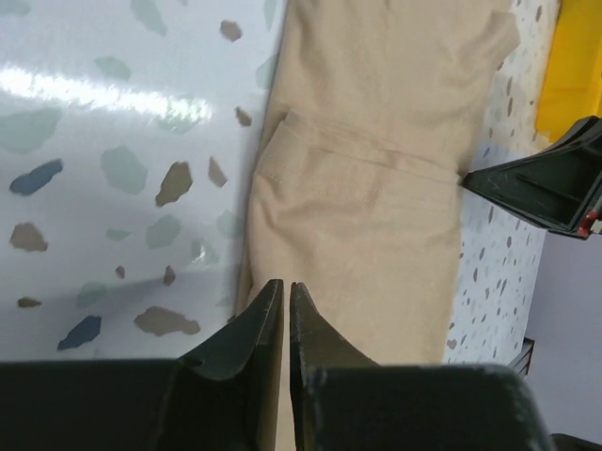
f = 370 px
**Estimate how far from the lens pixel (x=349, y=327) is. (in centimeters) Number only.**
23.8

**Which is the more distant of pixel (x=487, y=379) and pixel (x=25, y=350)?**
pixel (x=25, y=350)

**Looking at this photo, what's the depth of pixel (x=240, y=233) in centimeters? Number only.**
17.5

**Is pixel (x=150, y=248) further away from the camera than pixel (x=47, y=52)?**
yes

**I'm wondering how far pixel (x=487, y=379) is from pixel (x=150, y=248). (in centimeters) Number only.**
13.8

